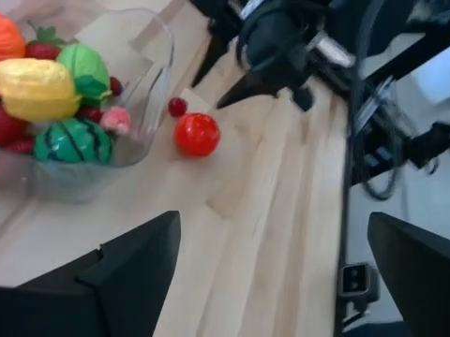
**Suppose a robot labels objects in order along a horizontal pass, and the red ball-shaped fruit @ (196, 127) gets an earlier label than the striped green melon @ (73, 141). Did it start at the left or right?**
right

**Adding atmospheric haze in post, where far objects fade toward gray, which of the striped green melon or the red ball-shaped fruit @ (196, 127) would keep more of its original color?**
the striped green melon

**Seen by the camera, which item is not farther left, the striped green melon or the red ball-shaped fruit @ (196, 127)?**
the red ball-shaped fruit

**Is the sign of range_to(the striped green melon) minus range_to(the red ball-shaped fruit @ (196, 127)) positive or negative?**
negative

